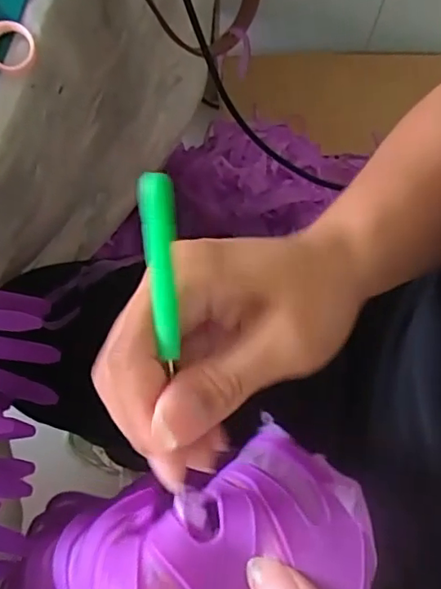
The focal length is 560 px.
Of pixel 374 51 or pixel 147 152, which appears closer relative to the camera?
pixel 147 152

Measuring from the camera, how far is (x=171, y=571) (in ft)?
0.623

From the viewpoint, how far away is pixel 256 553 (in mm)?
200

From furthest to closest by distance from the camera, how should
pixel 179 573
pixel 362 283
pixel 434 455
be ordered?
1. pixel 434 455
2. pixel 362 283
3. pixel 179 573

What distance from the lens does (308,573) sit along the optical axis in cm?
19.6

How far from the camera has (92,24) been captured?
401mm

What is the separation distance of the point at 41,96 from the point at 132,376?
0.235m

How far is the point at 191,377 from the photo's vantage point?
189 millimetres

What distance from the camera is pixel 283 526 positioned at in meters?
0.203

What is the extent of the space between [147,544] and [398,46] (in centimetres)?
92.0

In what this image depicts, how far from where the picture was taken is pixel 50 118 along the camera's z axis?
37.3cm

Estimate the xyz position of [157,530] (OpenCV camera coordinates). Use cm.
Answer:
(-2.2, 8.1, 19.6)

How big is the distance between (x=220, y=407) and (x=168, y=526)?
0.150 ft

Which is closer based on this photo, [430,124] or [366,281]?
[366,281]

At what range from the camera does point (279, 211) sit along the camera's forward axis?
2.394 feet

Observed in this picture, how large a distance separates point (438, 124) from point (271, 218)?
1.323 feet

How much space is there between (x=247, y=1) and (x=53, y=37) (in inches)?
8.76

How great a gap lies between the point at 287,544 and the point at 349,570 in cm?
2.2

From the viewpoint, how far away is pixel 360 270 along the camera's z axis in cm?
24.1

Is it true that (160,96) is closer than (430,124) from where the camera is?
No

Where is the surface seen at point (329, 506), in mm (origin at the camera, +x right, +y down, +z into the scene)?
(39, 76, 208)

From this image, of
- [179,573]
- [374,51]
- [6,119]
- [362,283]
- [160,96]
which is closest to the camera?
[179,573]

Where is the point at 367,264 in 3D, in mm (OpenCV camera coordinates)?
(63, -13, 248)
